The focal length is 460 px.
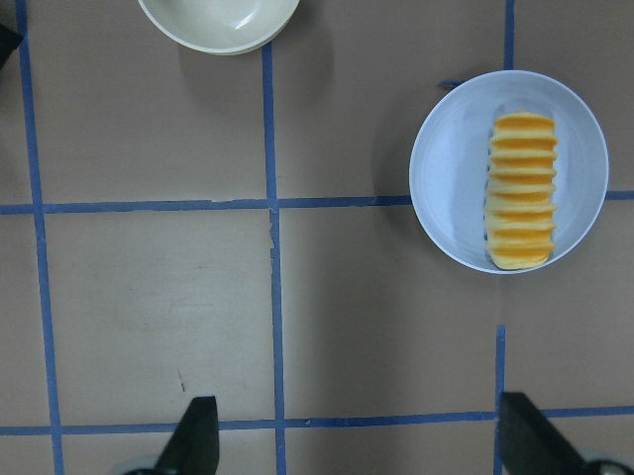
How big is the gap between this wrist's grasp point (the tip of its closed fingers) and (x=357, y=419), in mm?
368

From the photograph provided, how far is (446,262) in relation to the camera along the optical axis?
48.7cm

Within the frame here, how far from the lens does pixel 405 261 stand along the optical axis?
0.485 metres

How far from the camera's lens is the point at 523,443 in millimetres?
127

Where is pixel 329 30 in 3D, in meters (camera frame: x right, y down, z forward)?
(0.010, -0.208, 0.457)

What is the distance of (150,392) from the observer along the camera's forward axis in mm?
493

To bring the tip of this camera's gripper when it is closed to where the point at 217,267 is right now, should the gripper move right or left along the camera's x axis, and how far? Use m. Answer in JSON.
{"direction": "left", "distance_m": 0.119}

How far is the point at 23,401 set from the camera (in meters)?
0.490

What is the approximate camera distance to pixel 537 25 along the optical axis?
464 millimetres

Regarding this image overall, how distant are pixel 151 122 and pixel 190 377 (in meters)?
0.270

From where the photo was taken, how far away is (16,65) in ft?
1.489

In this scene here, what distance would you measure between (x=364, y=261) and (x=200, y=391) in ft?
0.736

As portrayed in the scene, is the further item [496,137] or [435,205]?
[435,205]

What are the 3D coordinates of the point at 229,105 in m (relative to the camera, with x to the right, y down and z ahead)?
(-0.091, -0.135, 0.463)

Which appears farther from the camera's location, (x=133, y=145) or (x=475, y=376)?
(x=475, y=376)

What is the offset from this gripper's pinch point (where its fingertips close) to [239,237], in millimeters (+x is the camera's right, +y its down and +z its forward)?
(-96, -59, 317)

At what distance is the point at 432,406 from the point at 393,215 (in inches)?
8.41

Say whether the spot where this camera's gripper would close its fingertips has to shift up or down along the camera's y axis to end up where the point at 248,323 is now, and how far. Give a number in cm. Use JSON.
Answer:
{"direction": "down", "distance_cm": 3.1}

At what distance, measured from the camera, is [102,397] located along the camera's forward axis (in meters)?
0.492

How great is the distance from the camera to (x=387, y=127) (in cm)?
47.0

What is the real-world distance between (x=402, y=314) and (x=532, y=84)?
0.265 metres

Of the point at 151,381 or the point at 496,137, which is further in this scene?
the point at 151,381

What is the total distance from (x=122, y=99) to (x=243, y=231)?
0.178 m

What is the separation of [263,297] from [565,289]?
0.324 m

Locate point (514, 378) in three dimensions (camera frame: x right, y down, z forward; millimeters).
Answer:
(213, 152, 501)
